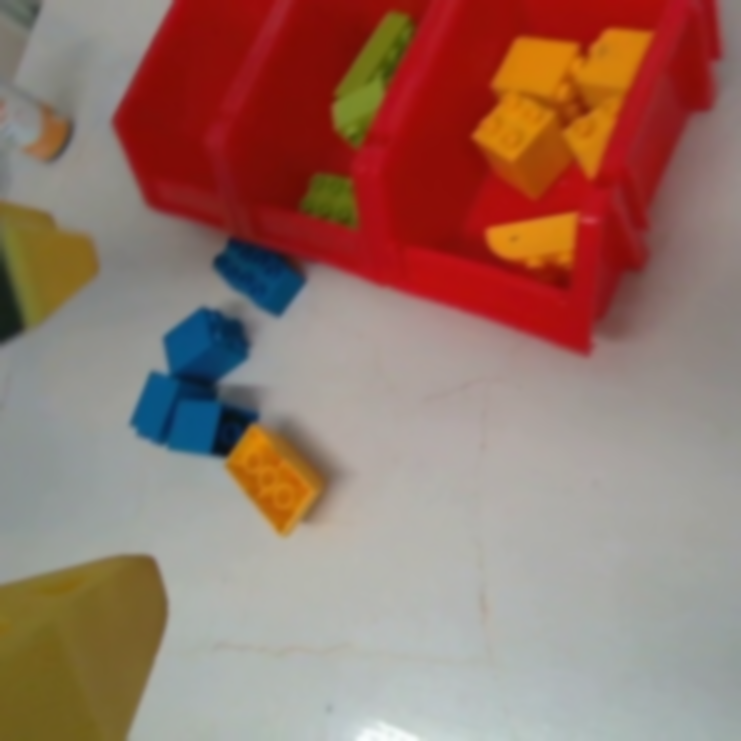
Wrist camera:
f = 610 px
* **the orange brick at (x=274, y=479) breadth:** 3.7 cm
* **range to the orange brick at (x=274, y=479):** 34.5 cm
